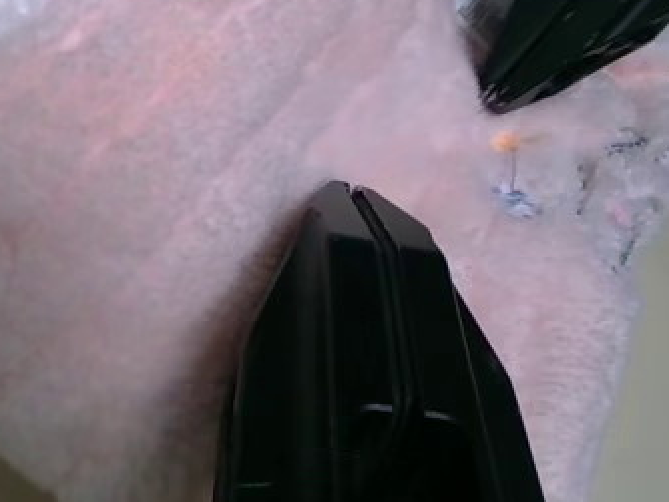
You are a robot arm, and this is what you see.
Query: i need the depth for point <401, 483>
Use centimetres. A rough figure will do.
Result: 8
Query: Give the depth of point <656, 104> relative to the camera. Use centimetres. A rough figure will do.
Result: 18
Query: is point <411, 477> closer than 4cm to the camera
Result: Nope.
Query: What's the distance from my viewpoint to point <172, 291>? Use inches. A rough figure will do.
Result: 5
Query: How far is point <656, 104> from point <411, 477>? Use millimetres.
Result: 126
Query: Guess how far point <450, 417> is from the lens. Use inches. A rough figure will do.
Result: 3
